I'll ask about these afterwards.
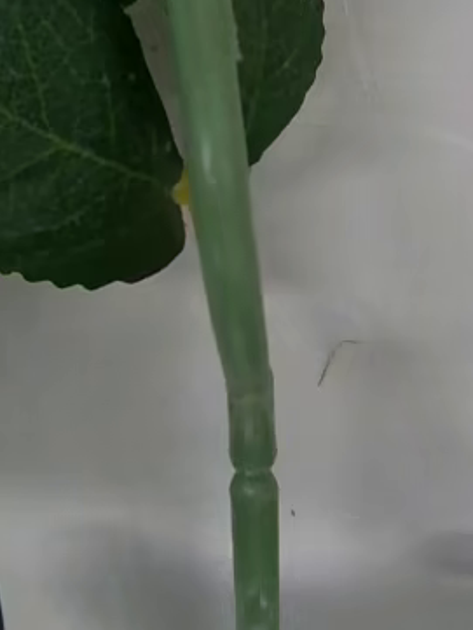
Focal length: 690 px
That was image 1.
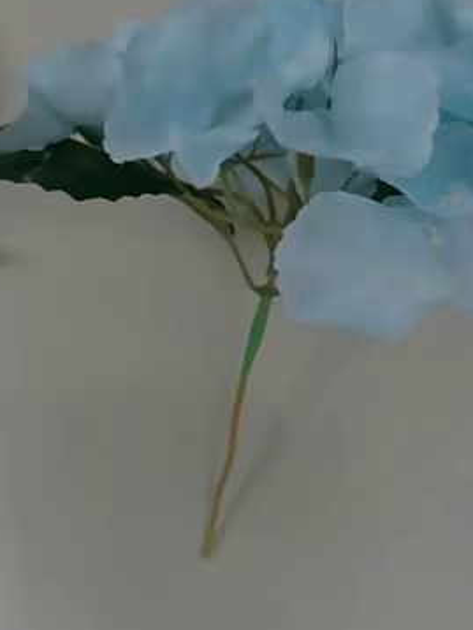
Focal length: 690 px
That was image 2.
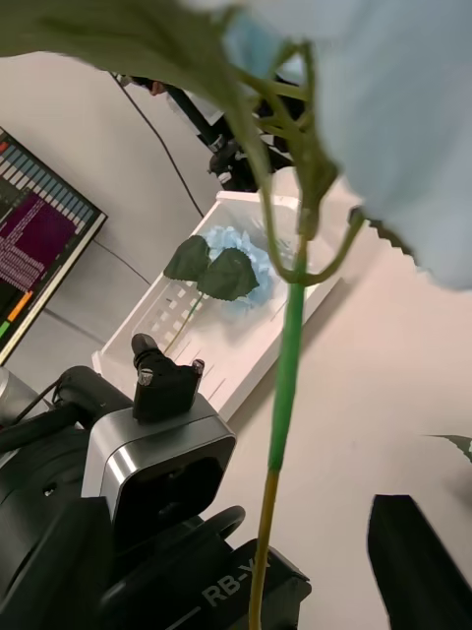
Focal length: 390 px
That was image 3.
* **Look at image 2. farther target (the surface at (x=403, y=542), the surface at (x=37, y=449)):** the surface at (x=37, y=449)
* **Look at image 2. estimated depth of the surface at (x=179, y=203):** 281 mm
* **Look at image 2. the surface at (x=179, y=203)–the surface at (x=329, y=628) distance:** 208 mm
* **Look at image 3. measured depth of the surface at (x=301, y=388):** 454 mm
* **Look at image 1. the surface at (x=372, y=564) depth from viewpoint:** 113 mm
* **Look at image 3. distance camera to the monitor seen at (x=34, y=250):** 1778 mm
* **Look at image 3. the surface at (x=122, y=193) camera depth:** 1965 mm
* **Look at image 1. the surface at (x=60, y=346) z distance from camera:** 105 mm
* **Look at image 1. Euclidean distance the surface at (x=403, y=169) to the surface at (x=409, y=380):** 31 mm
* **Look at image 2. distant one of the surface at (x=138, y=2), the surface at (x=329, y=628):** the surface at (x=329, y=628)
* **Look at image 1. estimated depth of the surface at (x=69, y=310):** 105 mm
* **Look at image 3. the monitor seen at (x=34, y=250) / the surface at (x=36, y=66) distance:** 772 mm
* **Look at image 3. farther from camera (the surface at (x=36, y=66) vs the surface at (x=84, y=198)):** the surface at (x=84, y=198)
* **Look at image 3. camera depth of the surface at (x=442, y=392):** 335 mm
